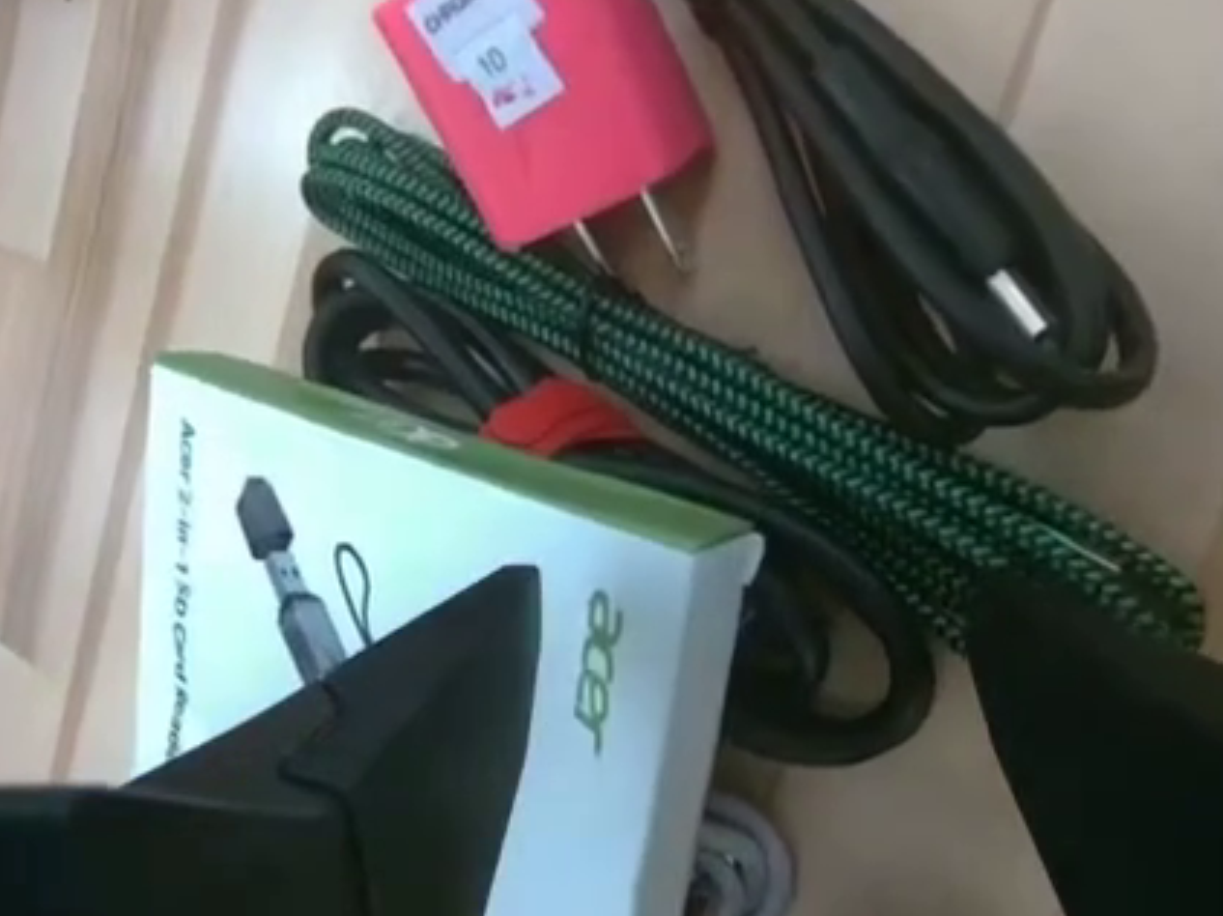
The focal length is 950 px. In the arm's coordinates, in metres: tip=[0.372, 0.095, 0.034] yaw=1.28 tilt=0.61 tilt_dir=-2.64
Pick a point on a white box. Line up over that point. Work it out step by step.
White box: pixel (497, 534)
Where the gripper would land: (832, 577)
Error right in the image: about -0.034 m
Error up in the image: about 0.006 m
Image right, in the arm's axes = (cos(yaw), sin(yaw)) = (cos(1.28), sin(1.28)) = (0.287, 0.958)
Image up, in the arm's axes = (-sin(yaw), cos(yaw)) = (-0.958, 0.287)
Move = error right * image right + error up * image up = -0.034 * (0.287, 0.958) + 0.006 * (-0.958, 0.287) = (-0.016, -0.031) m
Target = tip + move = (0.372, 0.095) + (-0.016, -0.031) = (0.356, 0.064) m
Length of the move = sqrt((-0.016)^2 + (-0.031)^2) = 0.035 m
Lined up to begin with (within 0.02 m)? 0.035 >= 0.02, so no
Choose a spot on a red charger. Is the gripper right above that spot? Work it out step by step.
Red charger: pixel (543, 73)
Where the gripper would land: (832, 577)
Error right in the image: about -0.032 m
Error up in the image: about 0.069 m
Image right, in the arm's axes = (cos(yaw), sin(yaw)) = (cos(1.28), sin(1.28)) = (0.287, 0.958)
Image up, in the arm's axes = (-sin(yaw), cos(yaw)) = (-0.958, 0.287)
Move = error right * image right + error up * image up = -0.032 * (0.287, 0.958) + 0.069 * (-0.958, 0.287) = (-0.075, -0.011) m
Target = tip + move = (0.372, 0.095) + (-0.075, -0.011) = (0.297, 0.084) m
Length of the move = sqrt((-0.075)^2 + (-0.011)^2) = 0.076 m
Lined up (within 0.02 m)? 0.076 >= 0.02, so no
